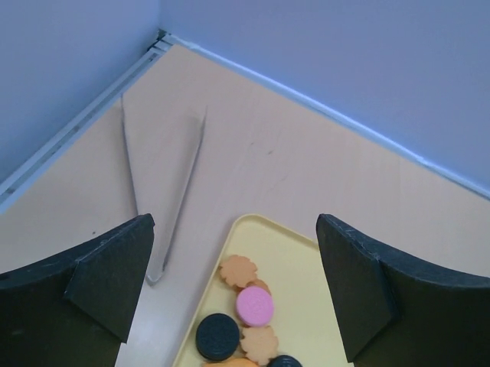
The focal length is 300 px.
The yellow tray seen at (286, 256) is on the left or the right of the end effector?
Right, that's it.
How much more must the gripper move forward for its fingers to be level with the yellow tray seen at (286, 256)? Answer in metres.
0.101 metres or so.
